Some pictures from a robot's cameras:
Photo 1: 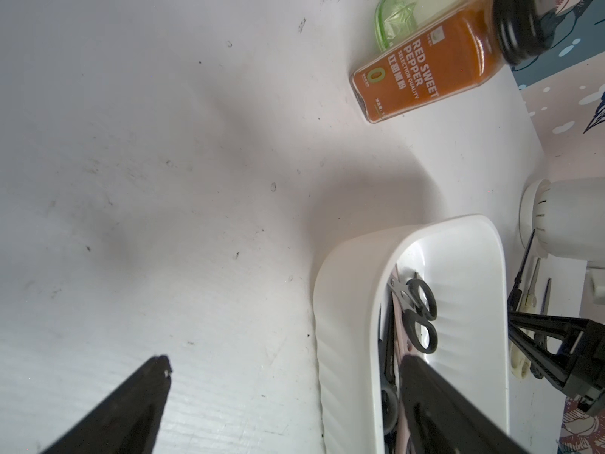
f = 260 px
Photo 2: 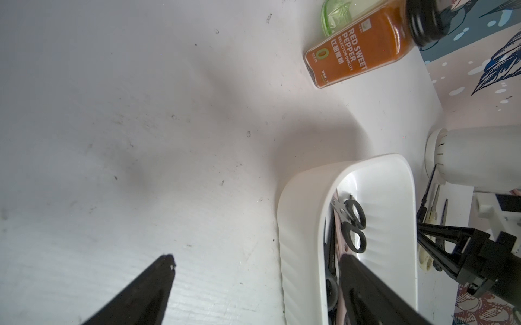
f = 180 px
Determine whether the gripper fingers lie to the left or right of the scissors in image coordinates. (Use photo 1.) left
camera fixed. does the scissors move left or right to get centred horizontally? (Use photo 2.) left
